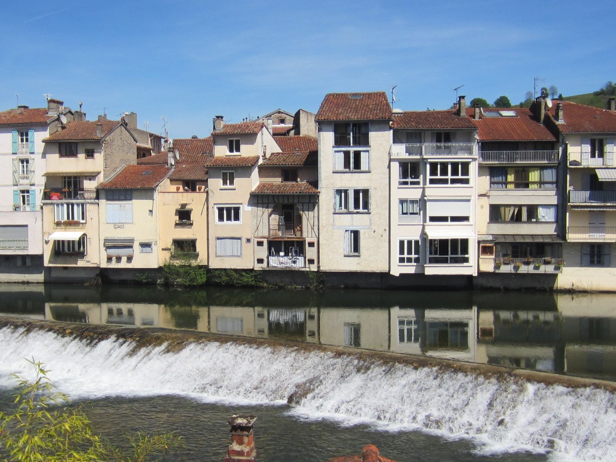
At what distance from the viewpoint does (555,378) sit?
2208 cm

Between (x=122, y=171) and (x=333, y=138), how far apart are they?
16189mm

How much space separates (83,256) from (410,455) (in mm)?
34217

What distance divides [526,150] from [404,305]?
1287 centimetres

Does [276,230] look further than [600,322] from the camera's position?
Yes

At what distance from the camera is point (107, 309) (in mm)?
40696

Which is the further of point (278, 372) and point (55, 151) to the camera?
point (55, 151)

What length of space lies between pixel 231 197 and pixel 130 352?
18633 mm

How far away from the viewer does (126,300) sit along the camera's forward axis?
42.9 meters

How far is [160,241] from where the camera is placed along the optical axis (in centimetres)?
4714

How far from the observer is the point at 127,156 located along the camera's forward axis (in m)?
52.2

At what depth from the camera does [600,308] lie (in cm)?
3916

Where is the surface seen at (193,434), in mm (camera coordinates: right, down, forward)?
(-3481, 6135, 20958)

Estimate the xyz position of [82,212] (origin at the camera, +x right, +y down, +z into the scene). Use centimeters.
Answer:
(-1601, -131, 4826)

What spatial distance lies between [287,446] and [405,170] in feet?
85.5

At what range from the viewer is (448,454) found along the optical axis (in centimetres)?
1991

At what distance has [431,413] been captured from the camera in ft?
73.5

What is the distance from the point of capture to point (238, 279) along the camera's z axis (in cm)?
4557

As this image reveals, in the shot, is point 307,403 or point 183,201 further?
point 183,201

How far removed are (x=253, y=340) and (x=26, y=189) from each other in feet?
96.4

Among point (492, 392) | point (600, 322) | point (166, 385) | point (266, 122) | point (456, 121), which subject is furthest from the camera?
point (266, 122)

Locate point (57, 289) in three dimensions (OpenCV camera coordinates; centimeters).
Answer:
(-1744, 405, 4734)

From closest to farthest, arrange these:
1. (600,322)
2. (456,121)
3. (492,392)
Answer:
(492,392), (600,322), (456,121)
